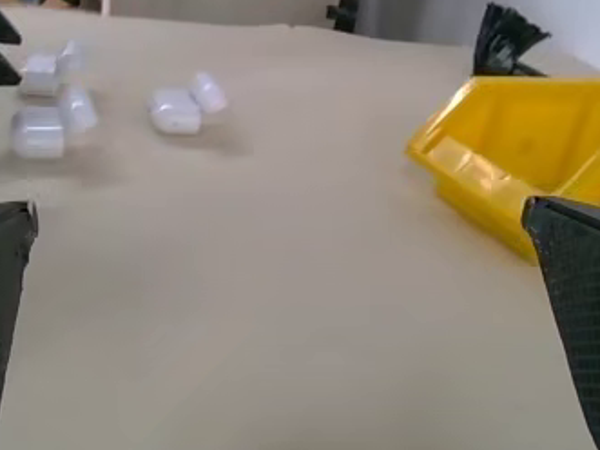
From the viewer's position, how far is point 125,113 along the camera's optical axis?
548 mm

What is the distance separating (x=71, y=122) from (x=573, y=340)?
1.477 feet

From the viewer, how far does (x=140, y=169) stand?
46.3 cm

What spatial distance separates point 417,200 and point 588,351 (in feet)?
1.34

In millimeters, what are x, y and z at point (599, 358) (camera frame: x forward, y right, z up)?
(88, 35, -15)

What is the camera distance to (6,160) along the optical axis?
43.9 cm

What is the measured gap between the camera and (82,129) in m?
0.49

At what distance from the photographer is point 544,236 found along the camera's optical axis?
102mm

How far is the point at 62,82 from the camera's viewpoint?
1.787ft

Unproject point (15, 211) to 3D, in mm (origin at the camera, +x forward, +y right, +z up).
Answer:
(96, -39, 2)

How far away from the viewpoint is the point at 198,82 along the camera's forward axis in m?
0.54

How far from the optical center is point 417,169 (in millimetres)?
548

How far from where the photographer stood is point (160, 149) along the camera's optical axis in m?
0.50

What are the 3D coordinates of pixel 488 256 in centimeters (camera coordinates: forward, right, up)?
(43.9, 11.1, -1.8)
